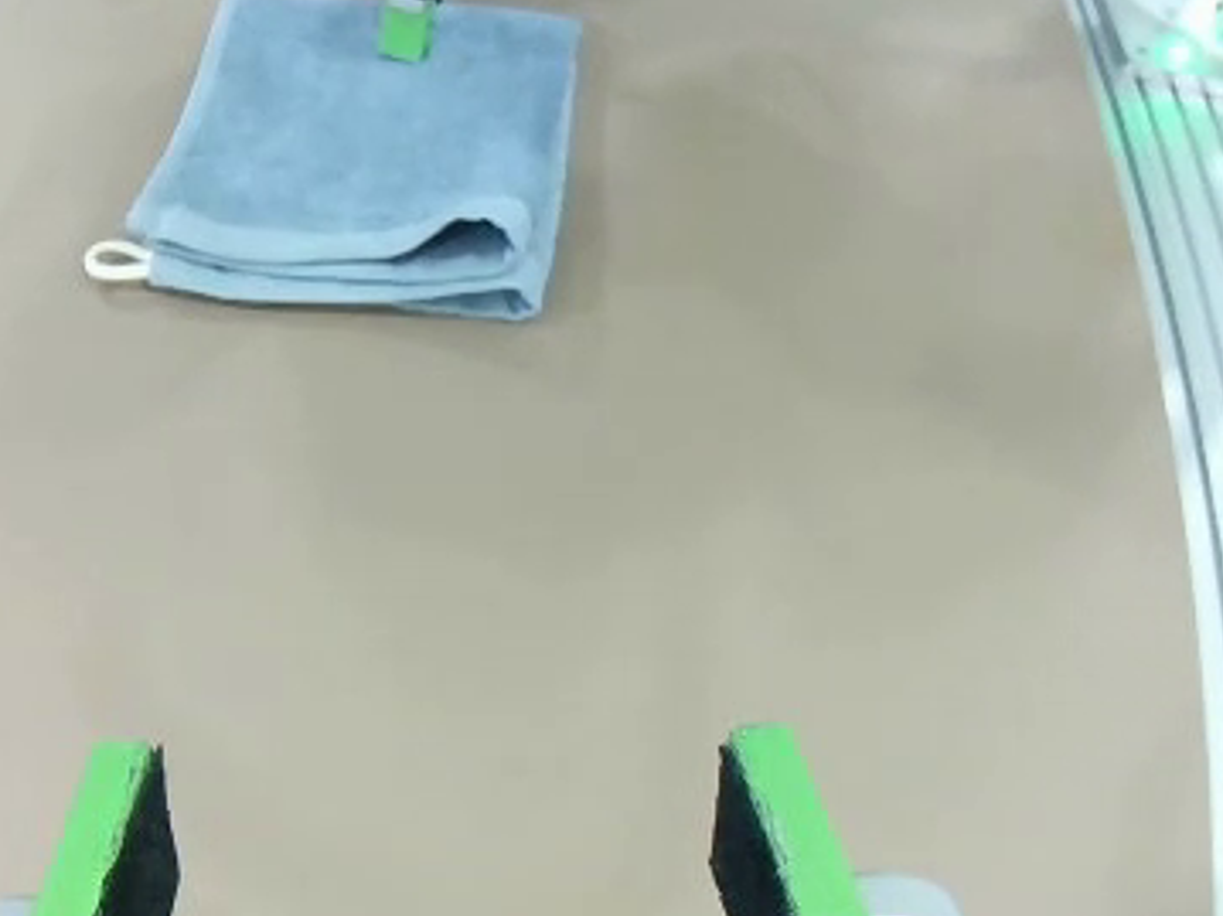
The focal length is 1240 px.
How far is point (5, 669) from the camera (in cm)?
42.2
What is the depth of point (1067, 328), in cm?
48.6
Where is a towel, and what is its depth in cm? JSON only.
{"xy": [335, 171], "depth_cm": 53.5}
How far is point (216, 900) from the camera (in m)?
0.380
